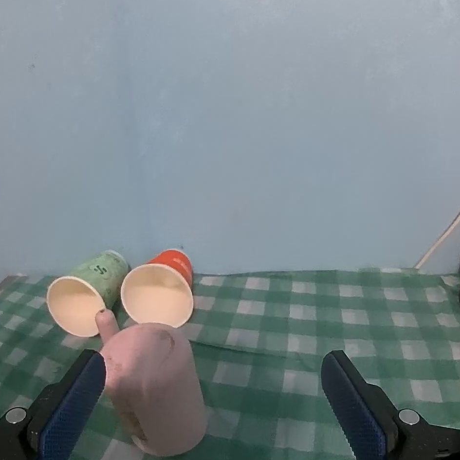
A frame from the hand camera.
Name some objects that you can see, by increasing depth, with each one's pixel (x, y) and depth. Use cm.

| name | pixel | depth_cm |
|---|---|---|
| pink bottle | [153, 385] | 17.8 |
| green paper cup | [74, 300] | 38.6 |
| orange paper cup | [158, 290] | 40.5 |

